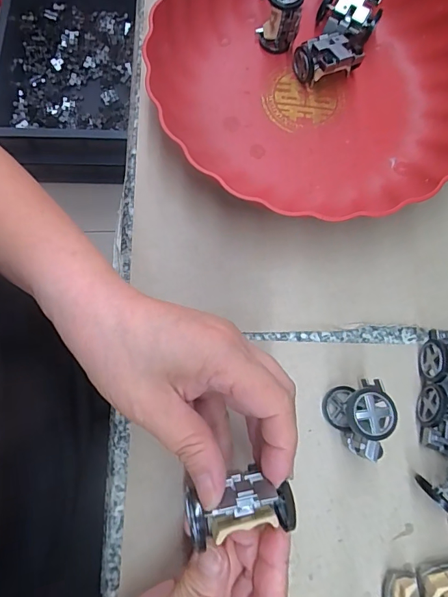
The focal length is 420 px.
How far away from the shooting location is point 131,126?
1.046ft

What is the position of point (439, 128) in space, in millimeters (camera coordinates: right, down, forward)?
(167, -132, 317)

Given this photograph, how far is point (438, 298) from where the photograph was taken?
30.5 cm

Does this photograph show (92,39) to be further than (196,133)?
Yes

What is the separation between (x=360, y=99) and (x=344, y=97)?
0.014 m

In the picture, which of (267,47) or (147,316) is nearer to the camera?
(147,316)

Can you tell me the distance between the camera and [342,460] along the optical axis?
0.285 meters

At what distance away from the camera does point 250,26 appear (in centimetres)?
34.0

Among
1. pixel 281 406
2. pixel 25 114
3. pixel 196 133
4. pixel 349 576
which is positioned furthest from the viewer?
pixel 25 114

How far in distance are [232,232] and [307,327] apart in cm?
8.7

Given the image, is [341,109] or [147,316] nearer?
[147,316]

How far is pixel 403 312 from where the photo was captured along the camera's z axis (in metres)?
0.303

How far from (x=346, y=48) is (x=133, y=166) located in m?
0.189

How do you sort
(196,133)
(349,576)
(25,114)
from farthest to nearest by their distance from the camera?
(25,114) → (196,133) → (349,576)

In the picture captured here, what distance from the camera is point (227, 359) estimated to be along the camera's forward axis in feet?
0.610

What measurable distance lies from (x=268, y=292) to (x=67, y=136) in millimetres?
789

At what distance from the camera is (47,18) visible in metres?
1.010

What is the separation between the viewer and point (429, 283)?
308 mm

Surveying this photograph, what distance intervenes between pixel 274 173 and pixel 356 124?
86mm

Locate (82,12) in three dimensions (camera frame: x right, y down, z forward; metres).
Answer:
(-0.369, -0.744, 1.004)

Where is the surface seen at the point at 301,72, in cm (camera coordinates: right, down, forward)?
(6.3, -18.4, 32.5)

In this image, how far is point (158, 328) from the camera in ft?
0.623

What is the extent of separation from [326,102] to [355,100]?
2.7cm
